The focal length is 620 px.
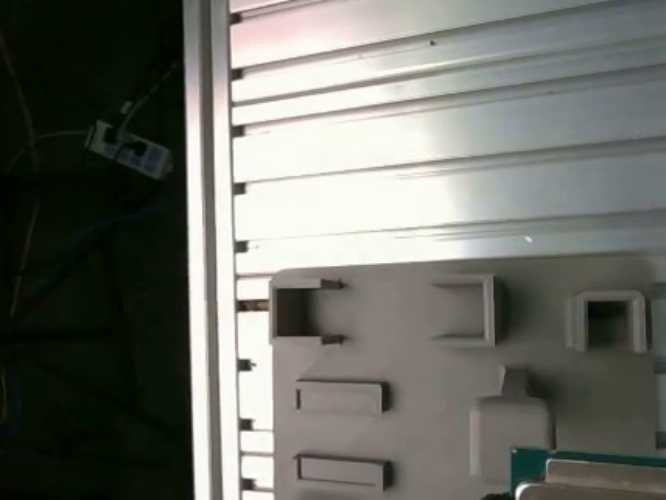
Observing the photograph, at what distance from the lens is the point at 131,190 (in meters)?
1.35

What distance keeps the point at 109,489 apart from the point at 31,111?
0.88m

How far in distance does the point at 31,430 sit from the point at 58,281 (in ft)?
1.13

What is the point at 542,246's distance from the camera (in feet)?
1.07

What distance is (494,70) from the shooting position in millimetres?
341

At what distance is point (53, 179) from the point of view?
139.9 cm

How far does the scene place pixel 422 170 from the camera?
0.35 meters

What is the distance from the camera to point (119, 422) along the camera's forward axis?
50.29 inches

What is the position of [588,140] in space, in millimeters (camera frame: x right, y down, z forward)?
(130, -55, 325)

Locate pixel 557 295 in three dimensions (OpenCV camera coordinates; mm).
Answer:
(114, 23, 320)

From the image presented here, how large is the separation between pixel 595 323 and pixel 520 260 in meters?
0.05

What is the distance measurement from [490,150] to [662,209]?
88 millimetres

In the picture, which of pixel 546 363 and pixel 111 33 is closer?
pixel 546 363

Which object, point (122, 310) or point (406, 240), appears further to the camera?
point (122, 310)

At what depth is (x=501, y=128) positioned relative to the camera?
33.6cm

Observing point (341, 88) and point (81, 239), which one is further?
point (81, 239)

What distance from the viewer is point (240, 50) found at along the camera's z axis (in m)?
0.38

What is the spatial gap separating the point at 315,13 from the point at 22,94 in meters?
1.31

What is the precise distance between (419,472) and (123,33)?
133.3cm

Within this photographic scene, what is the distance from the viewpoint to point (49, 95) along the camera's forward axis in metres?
1.41

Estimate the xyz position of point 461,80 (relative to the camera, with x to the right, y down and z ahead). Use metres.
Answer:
(0.069, -0.092, 0.345)
